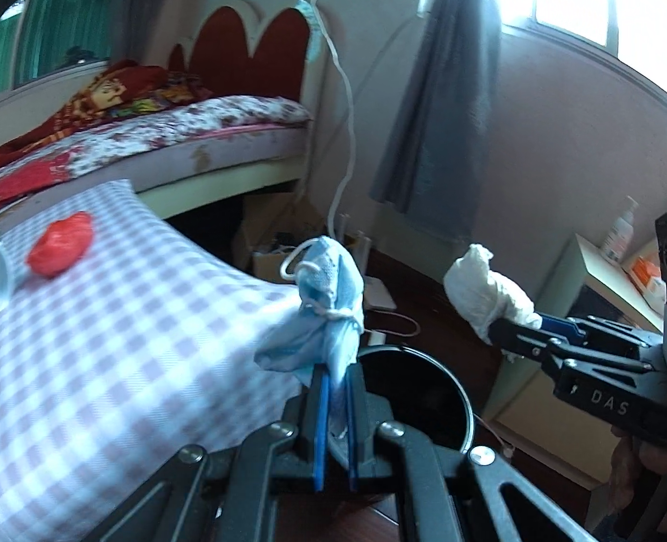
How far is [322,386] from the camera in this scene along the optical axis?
0.095 metres

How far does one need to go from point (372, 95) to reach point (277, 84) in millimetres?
396

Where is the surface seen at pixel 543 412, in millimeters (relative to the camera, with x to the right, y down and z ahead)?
(466, 298, 466)

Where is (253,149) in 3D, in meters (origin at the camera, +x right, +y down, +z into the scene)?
(-0.245, -0.380, 0.828)

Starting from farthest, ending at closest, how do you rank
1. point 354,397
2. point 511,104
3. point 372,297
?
1. point 372,297
2. point 511,104
3. point 354,397

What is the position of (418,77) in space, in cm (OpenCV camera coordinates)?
(20.4, -48.4, 58.5)

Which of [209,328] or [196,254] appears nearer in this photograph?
[209,328]

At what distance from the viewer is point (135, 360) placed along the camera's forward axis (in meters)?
0.159

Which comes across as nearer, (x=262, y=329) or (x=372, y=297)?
(x=262, y=329)

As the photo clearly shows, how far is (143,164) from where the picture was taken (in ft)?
1.838

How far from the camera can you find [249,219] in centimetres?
102.7

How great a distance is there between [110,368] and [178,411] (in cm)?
5.7

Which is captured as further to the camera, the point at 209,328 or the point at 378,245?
the point at 378,245

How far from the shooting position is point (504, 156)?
2.178 feet

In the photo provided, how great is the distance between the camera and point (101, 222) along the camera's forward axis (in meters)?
0.309

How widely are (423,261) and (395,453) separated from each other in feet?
3.075

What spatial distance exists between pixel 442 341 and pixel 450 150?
54.8 cm

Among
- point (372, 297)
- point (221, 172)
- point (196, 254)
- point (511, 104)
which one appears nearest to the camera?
point (196, 254)

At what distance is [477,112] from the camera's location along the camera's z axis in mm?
525

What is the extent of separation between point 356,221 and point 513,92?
706 mm

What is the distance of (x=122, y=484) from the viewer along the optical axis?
0.122 m

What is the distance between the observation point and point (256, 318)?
215mm

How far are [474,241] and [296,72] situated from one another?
2.797 ft
